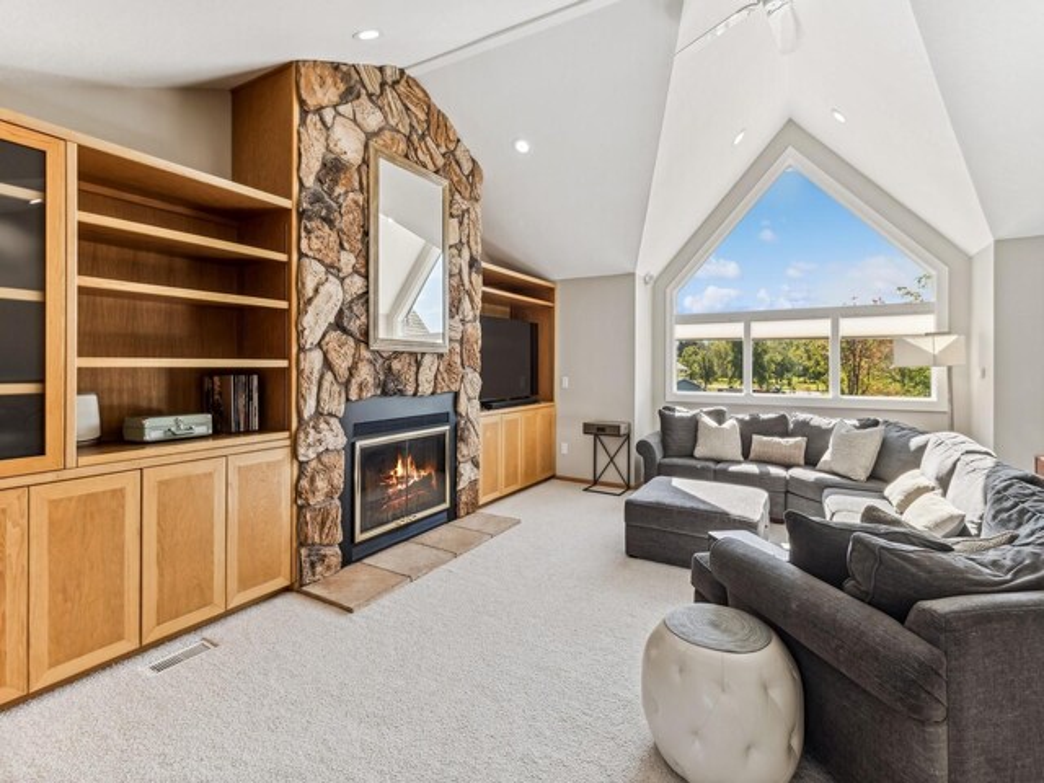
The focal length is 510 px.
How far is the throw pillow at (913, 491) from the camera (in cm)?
324.6
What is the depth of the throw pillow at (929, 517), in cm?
261.3
